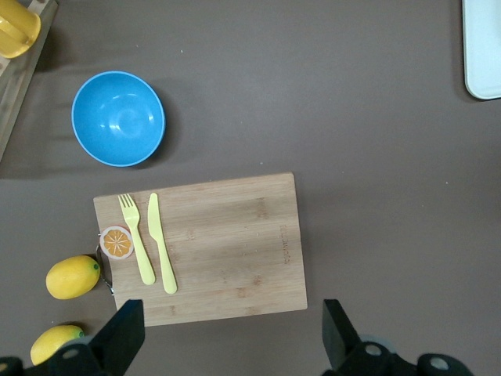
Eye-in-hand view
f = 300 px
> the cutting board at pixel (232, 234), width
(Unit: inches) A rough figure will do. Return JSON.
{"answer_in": 13}
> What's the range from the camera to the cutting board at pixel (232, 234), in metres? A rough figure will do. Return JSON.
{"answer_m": 0.50}
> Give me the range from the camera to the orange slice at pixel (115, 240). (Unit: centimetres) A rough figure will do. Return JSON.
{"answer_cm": 50}
